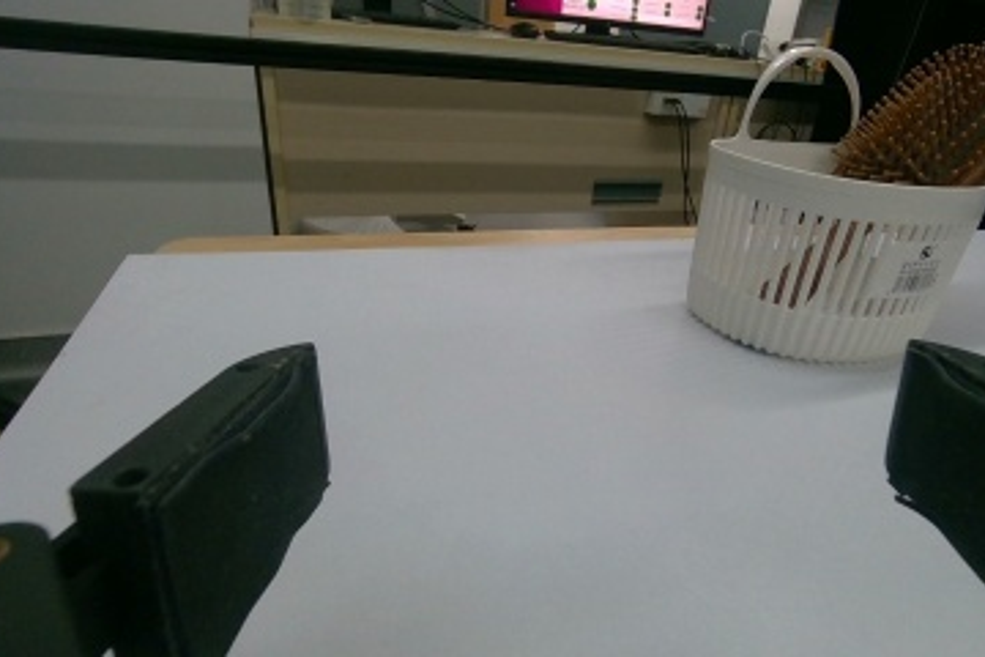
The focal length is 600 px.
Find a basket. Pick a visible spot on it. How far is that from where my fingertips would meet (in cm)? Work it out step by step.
Where the fingertips would meet: pixel (593, 368), depth ≈ 11.4 cm
Basket: pixel (824, 255), depth ≈ 29.8 cm
Ahead = object depth - fingertip depth = 29.8 - 11.4 = 18.4 cm
Right of the fingertips ≈ 13.2 cm
Down from the fingertips ≈ -4.4 cm
Total distance = sqrt(ahead^2 + right^2 + down^2) = sqrt(18.4^2 + 13.2^2 + (-4.4)^2) = 23.1 cm
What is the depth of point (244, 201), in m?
1.295
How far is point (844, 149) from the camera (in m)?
0.375
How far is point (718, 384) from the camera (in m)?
0.298
